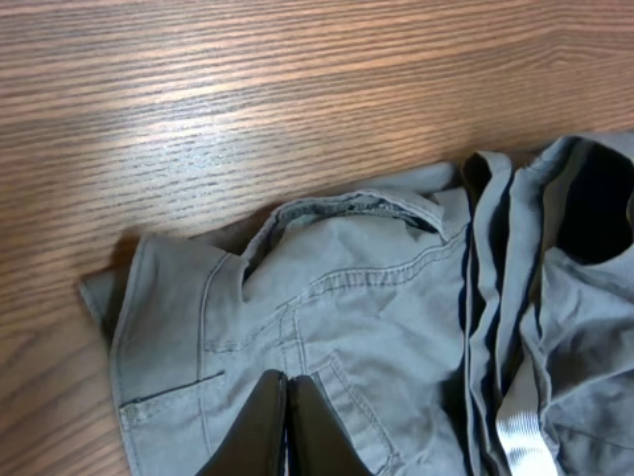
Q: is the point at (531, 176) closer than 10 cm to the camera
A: No
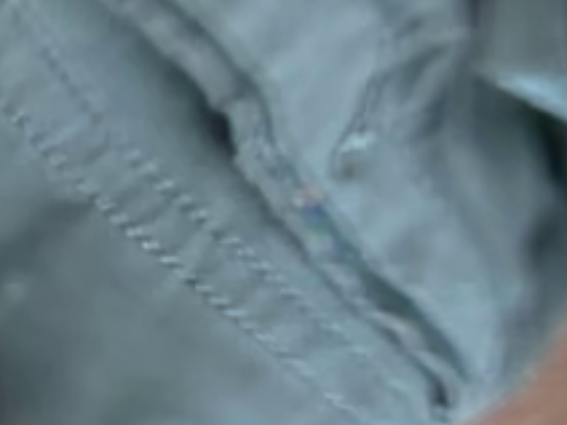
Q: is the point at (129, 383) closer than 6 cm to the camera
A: No
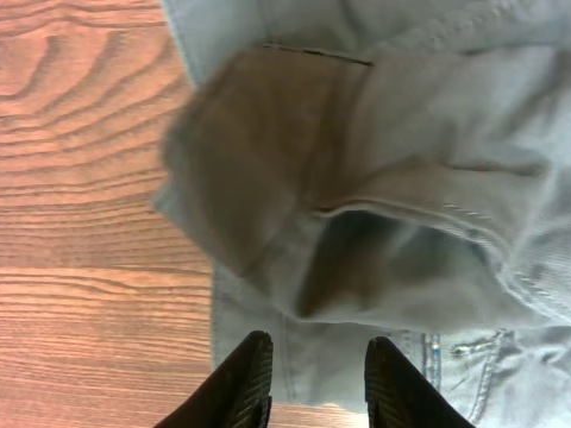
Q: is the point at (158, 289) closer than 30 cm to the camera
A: Yes
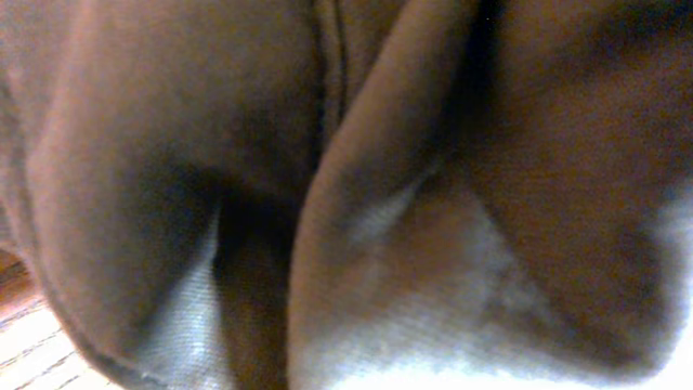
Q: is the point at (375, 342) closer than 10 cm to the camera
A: Yes
